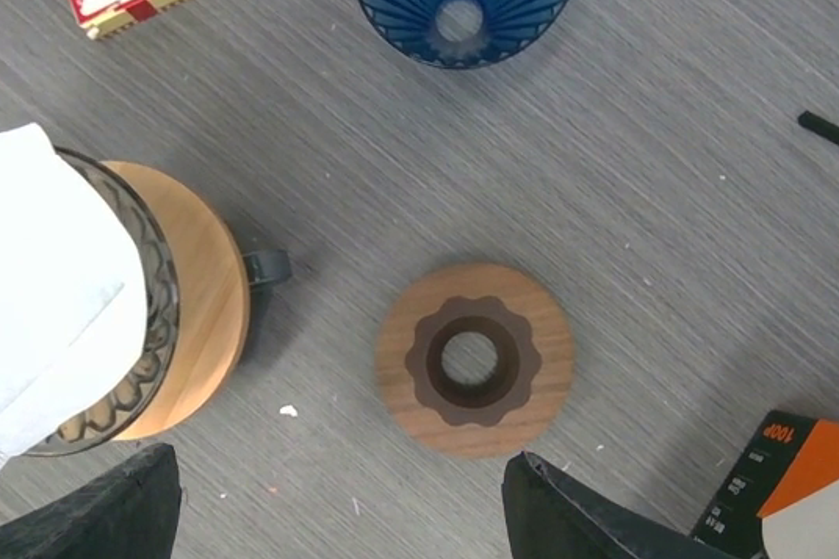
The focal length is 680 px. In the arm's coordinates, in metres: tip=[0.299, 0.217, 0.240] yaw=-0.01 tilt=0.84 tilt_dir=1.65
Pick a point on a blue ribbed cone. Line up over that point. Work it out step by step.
Blue ribbed cone: pixel (409, 30)
Spot straight below the gripper: (385, 403)
Error right in the picture ≈ 0.012 m
Error up in the picture ≈ 0.167 m
Picture right, in the arm's axes = (cos(yaw), sin(yaw)) = (cos(-0.01), sin(-0.01)) = (1.000, -0.010)
Picture up, in the arm's axes = (-sin(yaw), cos(yaw)) = (0.010, 1.000)
Move = error right · picture right + error up · picture up = 0.012 · (1.000, -0.010) + 0.167 · (0.010, 1.000) = (0.014, 0.167) m
Target = tip + move = (0.299, 0.217) + (0.014, 0.167) = (0.313, 0.384) m
Length of the move = √(0.014² + 0.167²) = 0.168 m
Already lined up (within 0.02 m)? 0.168 ≥ 0.02, so no
